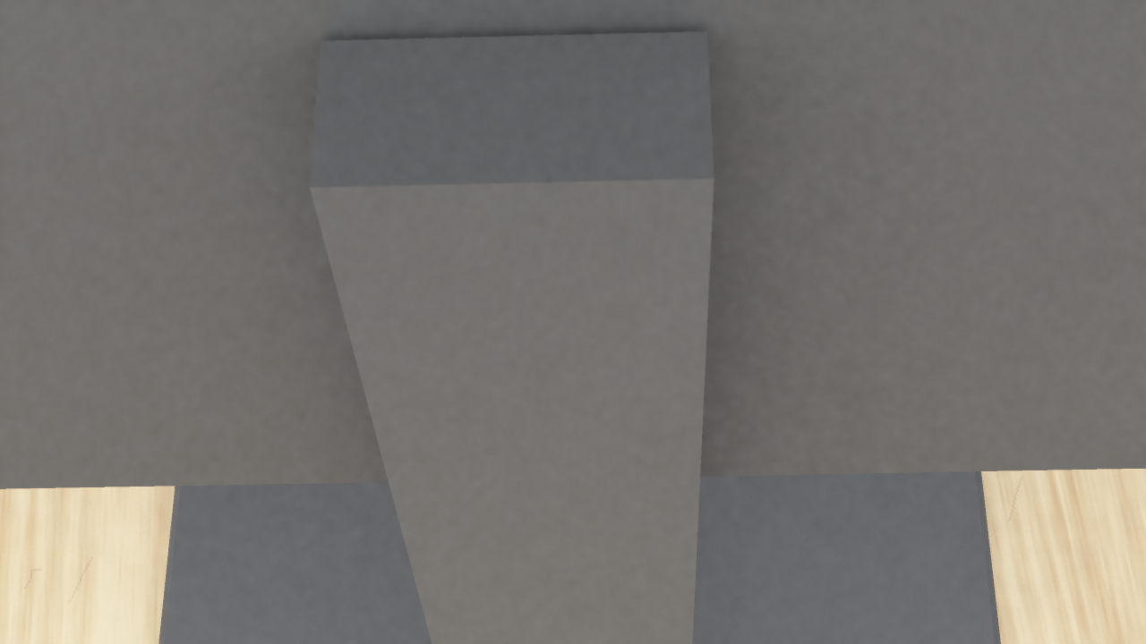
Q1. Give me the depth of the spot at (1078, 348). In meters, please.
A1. 0.372

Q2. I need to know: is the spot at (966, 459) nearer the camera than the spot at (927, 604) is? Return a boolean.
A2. True

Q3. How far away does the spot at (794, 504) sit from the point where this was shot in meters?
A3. 0.545

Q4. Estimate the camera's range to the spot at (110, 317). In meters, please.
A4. 0.361

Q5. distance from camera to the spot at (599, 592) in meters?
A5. 0.404

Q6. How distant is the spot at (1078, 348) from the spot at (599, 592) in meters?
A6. 0.105

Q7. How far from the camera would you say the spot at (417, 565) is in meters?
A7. 0.392

